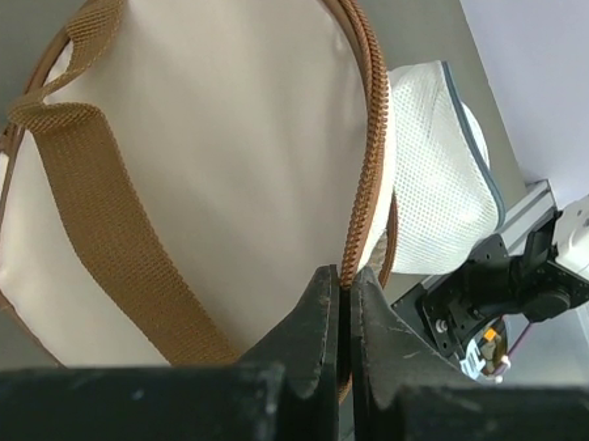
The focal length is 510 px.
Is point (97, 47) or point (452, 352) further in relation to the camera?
point (452, 352)

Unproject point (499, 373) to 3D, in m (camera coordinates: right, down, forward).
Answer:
(0.241, 0.180, 0.582)

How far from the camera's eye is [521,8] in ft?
2.276

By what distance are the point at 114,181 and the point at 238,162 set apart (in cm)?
4.5

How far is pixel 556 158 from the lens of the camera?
0.755 metres

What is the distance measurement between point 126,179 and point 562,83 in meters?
0.713

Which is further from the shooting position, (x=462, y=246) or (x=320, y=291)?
(x=462, y=246)

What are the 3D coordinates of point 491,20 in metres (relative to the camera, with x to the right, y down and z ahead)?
(0.291, -0.297, 0.726)

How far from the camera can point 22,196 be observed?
0.626 feet

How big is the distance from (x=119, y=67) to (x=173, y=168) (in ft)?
0.133

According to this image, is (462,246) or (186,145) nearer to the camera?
(186,145)

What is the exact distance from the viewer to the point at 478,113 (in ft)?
2.245

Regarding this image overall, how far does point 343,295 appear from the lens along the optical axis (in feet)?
0.393

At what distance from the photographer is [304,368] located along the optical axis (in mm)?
77

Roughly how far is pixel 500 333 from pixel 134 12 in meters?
0.568

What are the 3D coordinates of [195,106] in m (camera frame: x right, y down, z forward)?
(-0.030, -0.035, 0.162)

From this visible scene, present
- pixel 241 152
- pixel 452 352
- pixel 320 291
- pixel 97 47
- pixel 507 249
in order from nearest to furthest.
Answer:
pixel 320 291, pixel 241 152, pixel 97 47, pixel 452 352, pixel 507 249

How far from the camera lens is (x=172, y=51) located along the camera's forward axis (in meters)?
0.165

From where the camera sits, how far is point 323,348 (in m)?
0.086

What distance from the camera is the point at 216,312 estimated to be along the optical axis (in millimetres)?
165

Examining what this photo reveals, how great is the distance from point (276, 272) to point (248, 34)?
0.231ft

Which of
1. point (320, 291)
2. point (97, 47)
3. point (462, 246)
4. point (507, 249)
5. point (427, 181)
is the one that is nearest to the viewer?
point (320, 291)

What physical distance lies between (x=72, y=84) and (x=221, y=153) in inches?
2.47
